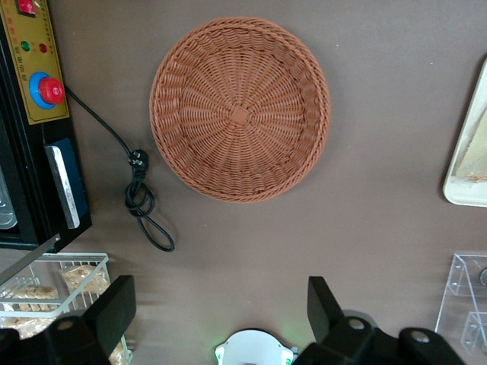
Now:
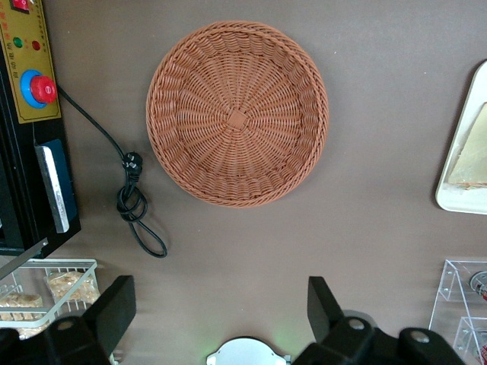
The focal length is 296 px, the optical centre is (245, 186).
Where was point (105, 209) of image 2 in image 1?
[114, 205]
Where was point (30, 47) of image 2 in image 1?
[38, 50]
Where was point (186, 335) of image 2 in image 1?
[195, 326]
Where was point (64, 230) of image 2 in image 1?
[75, 225]
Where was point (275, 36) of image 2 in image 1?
[275, 31]
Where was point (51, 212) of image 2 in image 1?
[62, 209]
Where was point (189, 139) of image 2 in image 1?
[193, 136]
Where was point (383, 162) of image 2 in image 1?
[389, 155]
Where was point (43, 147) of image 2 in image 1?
[53, 147]
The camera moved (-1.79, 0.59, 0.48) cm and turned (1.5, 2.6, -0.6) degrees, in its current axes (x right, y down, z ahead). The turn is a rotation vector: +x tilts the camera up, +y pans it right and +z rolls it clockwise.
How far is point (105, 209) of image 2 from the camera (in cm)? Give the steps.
Match in image 1: (114, 205)
Lens distortion: small
With the camera's turn undone = (114, 205) rotated by (-1.5, -2.6, 0.6) degrees = (97, 212)
Disparity in x = 97 - 105 = -8 px, too small to triangulate
Depth: about 59.9 cm
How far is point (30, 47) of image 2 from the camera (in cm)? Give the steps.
Match in image 1: (38, 50)
Lens distortion: small
With the camera's turn undone = (38, 50) rotated by (-1.5, -2.6, 0.6) degrees = (21, 53)
Disparity in x = 21 - 30 = -9 px, too small to triangulate
Depth: about 44.9 cm
